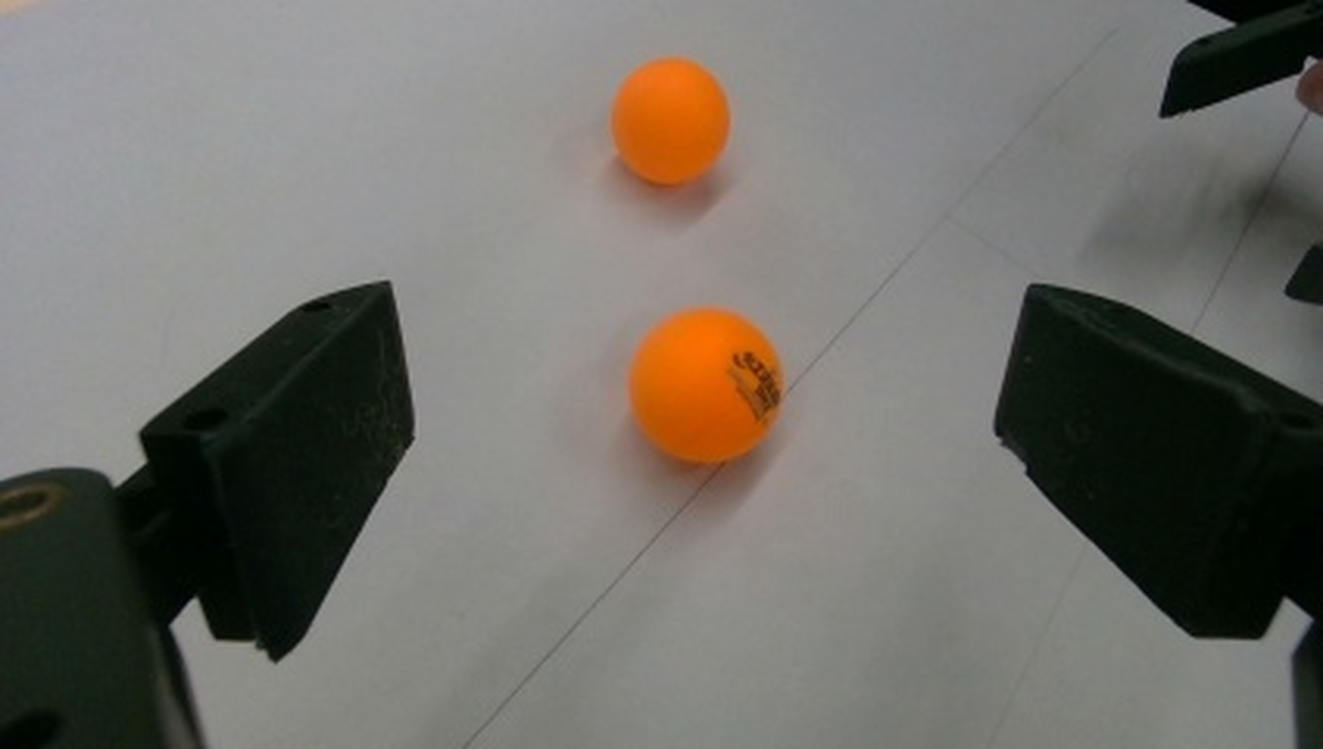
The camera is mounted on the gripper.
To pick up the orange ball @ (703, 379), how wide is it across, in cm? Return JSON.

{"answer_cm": 3.7}

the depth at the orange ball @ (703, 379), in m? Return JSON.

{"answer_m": 0.160}

